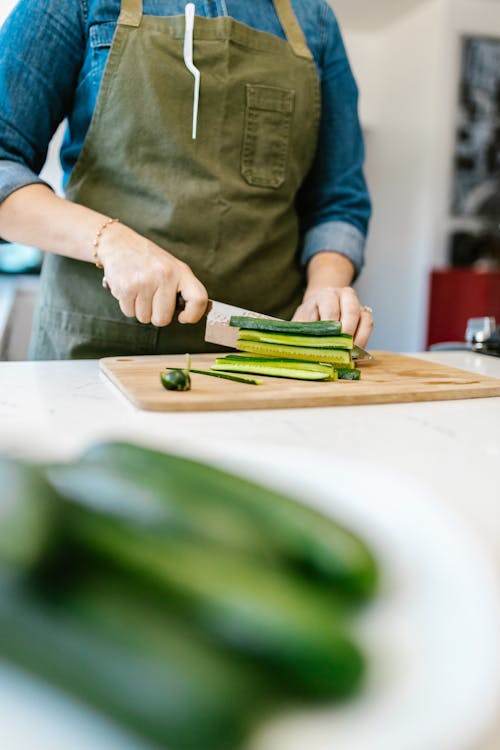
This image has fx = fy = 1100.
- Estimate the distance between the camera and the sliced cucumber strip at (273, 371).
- Close to 1.09m.
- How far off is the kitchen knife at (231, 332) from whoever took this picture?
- Looks like 1.20m.
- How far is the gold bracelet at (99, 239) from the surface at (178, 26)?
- The distance is about 0.29m.
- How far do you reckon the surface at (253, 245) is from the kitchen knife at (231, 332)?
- About 0.15m apart.
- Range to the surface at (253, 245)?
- It's roughly 1.31m from the lens.
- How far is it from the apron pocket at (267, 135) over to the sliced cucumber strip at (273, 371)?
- 0.35m
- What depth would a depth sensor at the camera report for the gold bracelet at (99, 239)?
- That's 1.14m.
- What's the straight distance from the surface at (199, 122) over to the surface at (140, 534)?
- I'd say 0.79m.
